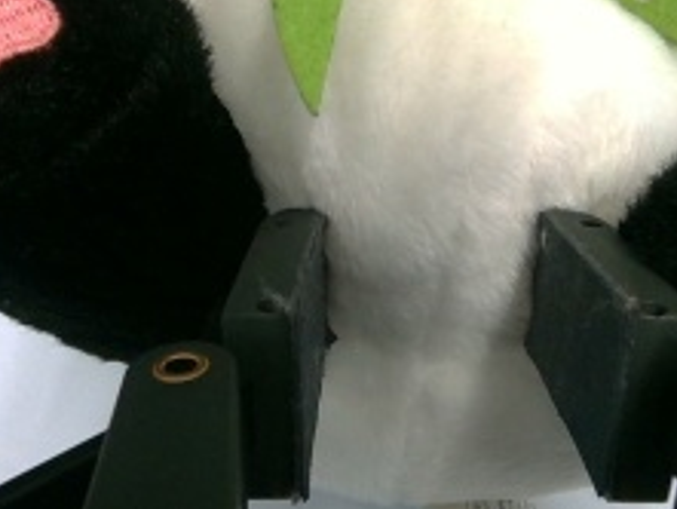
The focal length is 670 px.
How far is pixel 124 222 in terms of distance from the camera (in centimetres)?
7.7

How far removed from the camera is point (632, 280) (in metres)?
0.074

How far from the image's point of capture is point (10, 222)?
0.227ft

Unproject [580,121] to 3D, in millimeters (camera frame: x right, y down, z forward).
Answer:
(32, -18, 85)

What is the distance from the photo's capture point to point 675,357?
0.069m

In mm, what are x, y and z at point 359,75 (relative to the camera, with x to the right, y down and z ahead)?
(3, -25, 90)

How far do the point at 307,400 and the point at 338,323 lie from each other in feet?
0.082

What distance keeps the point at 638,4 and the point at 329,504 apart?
0.138 m

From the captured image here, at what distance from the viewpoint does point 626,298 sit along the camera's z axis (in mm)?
70

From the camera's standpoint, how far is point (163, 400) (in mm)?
62

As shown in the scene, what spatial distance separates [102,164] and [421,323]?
0.164 ft

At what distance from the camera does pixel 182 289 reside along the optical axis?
0.088 m

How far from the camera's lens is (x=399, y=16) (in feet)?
0.332

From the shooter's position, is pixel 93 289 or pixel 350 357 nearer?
pixel 93 289

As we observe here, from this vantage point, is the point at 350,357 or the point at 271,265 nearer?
the point at 271,265

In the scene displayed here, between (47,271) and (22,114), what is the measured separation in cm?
1.9

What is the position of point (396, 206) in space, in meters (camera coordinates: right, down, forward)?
(0.008, -0.007, 0.092)

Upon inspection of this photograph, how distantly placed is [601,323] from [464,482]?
0.044 metres

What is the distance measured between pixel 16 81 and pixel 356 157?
0.043 m

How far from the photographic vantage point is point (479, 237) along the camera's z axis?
0.091 m
